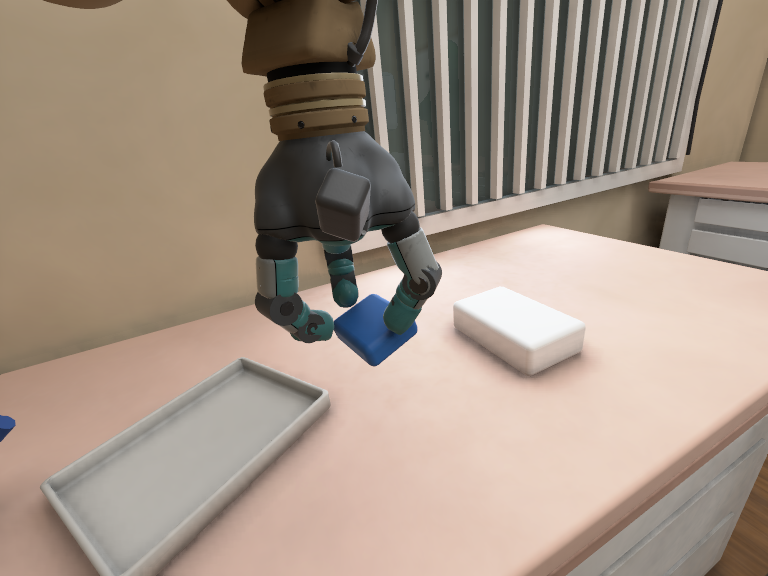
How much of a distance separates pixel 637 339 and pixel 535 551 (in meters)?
0.444

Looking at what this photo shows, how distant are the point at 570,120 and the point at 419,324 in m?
1.007

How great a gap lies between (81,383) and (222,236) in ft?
1.406

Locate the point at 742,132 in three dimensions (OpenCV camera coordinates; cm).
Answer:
(188.1, -81.6, 188.7)

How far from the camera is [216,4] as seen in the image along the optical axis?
776mm

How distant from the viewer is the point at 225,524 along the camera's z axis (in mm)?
401

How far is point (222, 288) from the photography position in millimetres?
970

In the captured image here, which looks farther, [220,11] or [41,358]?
[41,358]

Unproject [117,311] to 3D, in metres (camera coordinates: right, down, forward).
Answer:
(-0.650, 0.057, 0.878)

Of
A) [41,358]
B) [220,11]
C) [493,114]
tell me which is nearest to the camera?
[220,11]

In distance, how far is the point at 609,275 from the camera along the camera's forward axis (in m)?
0.875

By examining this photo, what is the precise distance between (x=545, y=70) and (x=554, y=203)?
0.483 m

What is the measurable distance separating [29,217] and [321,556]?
2.910 ft

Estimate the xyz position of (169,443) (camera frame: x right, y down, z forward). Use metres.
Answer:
(-0.307, 0.222, 0.514)

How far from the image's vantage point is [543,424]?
48.2cm

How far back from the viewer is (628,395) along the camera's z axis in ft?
1.683

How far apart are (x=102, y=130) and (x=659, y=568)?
144.9 centimetres

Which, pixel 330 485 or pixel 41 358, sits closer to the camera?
pixel 330 485

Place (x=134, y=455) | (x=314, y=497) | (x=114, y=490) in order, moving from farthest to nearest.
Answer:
(x=134, y=455)
(x=114, y=490)
(x=314, y=497)

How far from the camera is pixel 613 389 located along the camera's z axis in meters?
0.527

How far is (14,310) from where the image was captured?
789 mm

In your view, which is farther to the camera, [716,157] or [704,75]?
[716,157]

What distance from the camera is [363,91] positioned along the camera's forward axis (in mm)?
209
